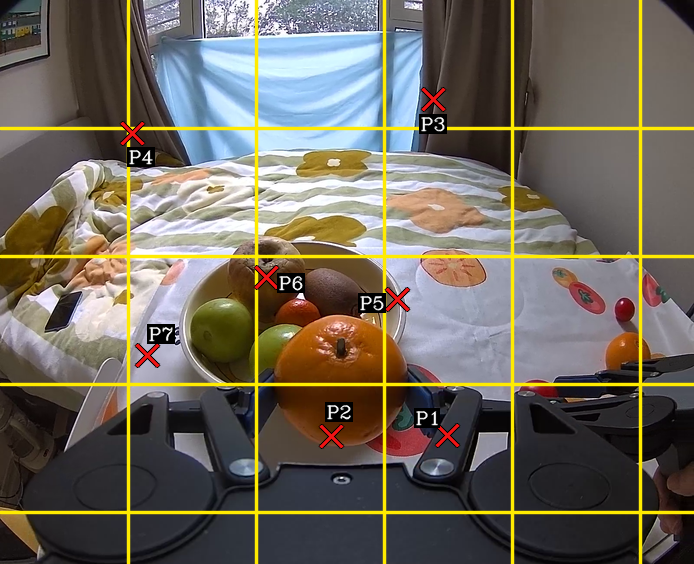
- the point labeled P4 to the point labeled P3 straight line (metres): 1.51
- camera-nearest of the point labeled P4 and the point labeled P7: point labeled P7
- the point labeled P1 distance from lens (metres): 0.07
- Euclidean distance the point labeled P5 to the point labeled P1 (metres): 0.21
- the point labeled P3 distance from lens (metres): 1.25
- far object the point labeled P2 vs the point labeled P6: point labeled P6
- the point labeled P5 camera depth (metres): 0.28
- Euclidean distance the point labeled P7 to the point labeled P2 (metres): 0.23
